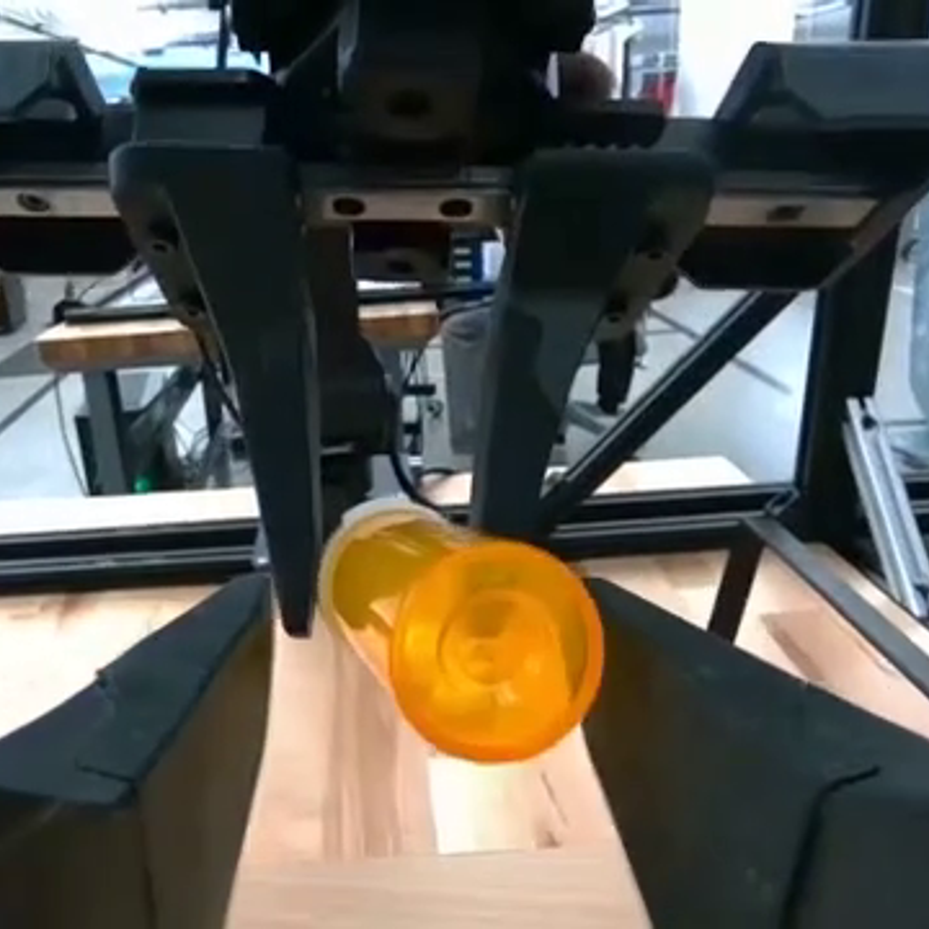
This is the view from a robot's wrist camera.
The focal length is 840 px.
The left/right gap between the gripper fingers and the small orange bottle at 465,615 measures 0.002 m to the right.
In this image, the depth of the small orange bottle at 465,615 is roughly 0.094 m.
